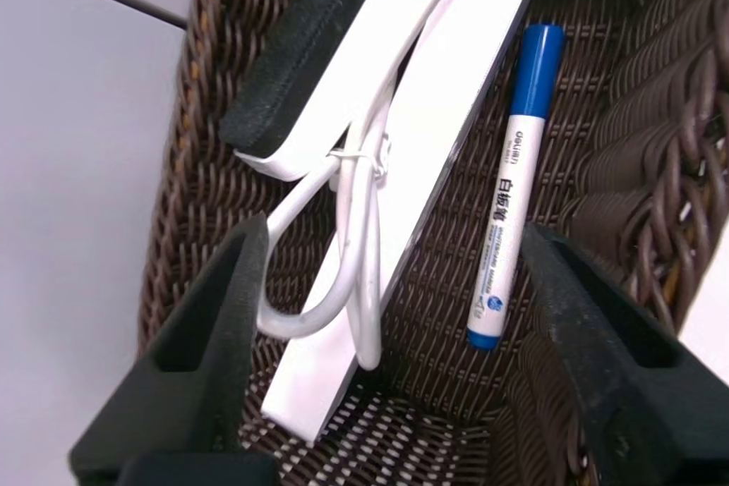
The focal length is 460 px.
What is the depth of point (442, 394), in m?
0.246
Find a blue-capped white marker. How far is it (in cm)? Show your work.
Position in the image: (509, 223)
Opposite edges: (482, 349), (547, 25)
Size in the image = √((547 - 482)² + (349 - 25)²) = 330 px
True size ≈ 15.4 cm
Distance from the camera = focal length × true size / size in the image = 460 × 15.4 / 330 = 21.5 cm
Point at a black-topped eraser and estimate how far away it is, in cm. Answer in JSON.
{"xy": [309, 82], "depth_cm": 17.2}
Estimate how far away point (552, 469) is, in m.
0.136
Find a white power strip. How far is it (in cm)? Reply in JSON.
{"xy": [436, 130], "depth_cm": 17.6}
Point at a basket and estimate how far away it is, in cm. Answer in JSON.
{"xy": [654, 130], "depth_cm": 13.0}
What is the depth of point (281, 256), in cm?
25.7
